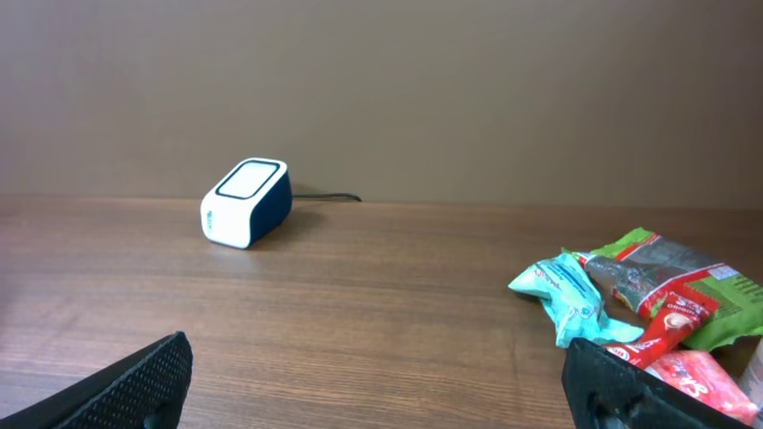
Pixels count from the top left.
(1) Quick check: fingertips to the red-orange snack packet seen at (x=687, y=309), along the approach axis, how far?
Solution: 18.8 centimetres
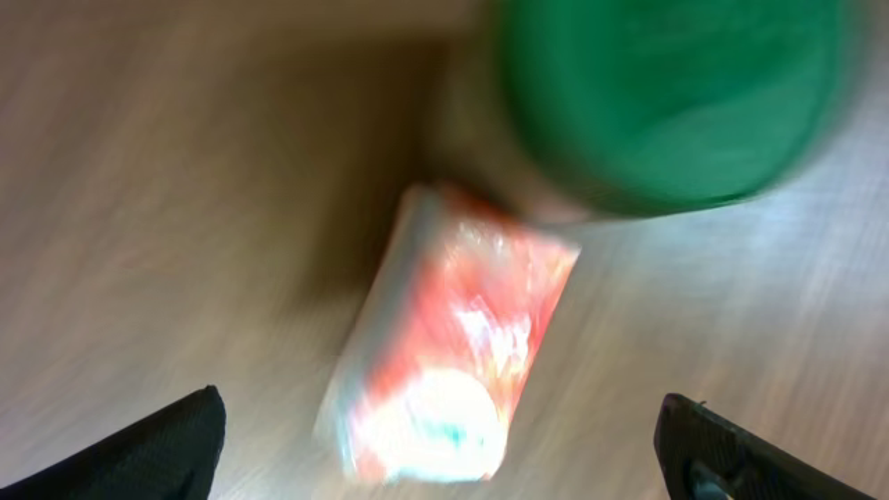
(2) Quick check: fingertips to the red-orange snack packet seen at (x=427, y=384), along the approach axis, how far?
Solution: 3.0 centimetres
